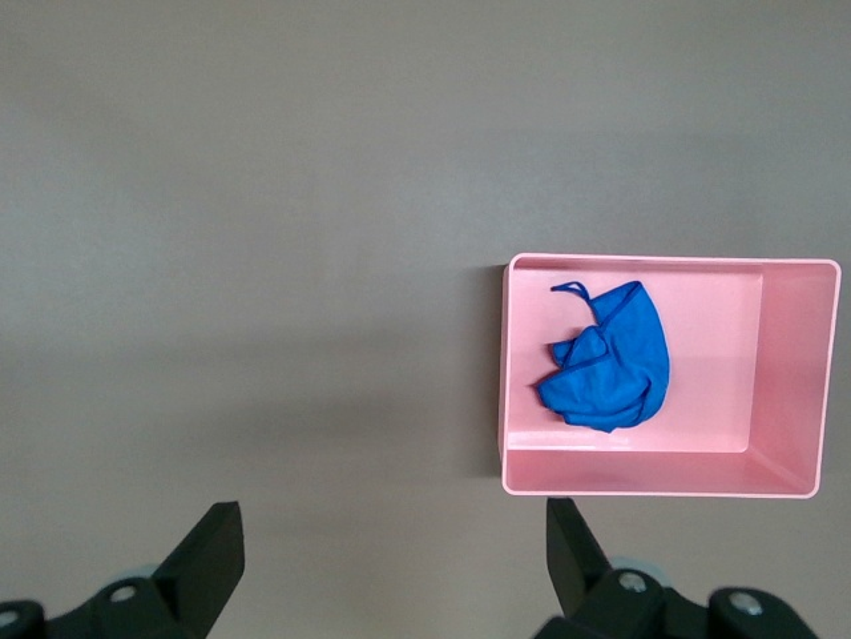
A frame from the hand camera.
the bright blue fabric wad L/R:
Right.
